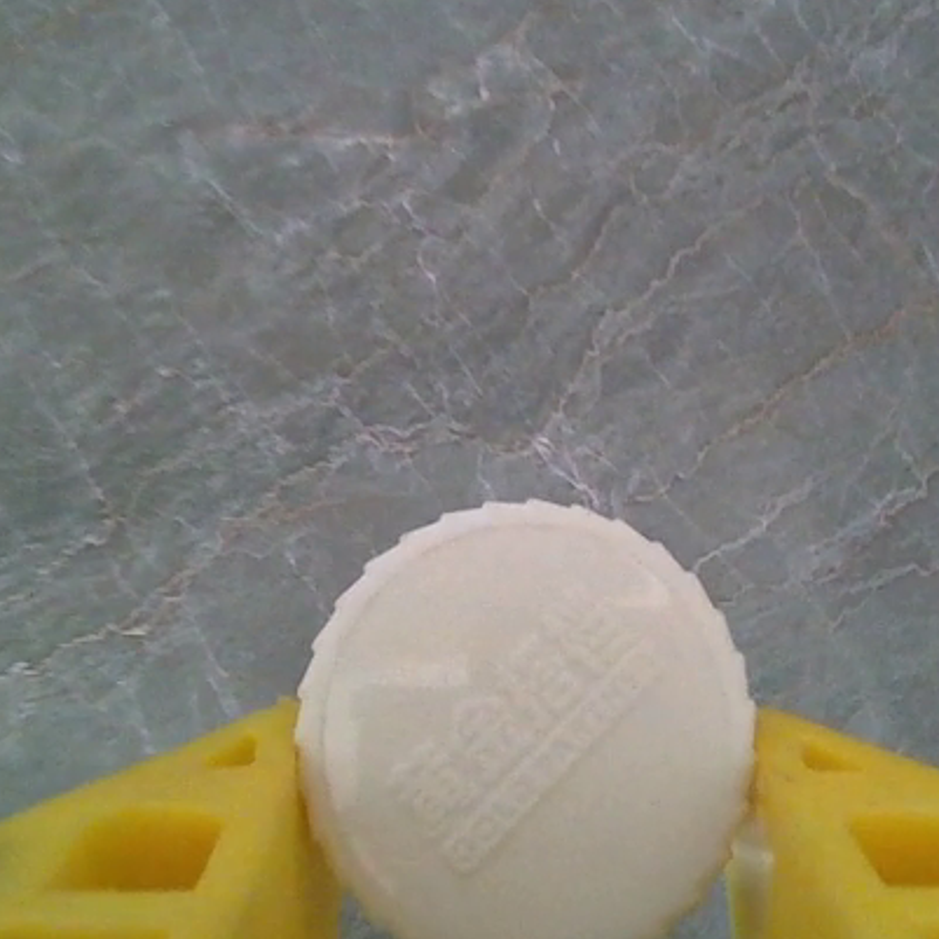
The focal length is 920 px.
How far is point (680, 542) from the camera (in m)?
0.183
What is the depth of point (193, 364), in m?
0.185
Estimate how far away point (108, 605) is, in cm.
17.4
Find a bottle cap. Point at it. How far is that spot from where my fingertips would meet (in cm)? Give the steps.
Where the fingertips would meet: pixel (542, 760), depth ≈ 9.3 cm
Bottle cap: pixel (525, 722), depth ≈ 8.1 cm
Forward = object depth − fingertip depth = 8.1 − 9.3 = -1.2 cm
Right of the fingertips ≈ -0.2 cm
Down from the fingertips ≈ -0.8 cm
Total distance = √(forward² + right² + down²) = √((-1.2)² + (-0.2)² + (-0.8)²) = 1.5 cm
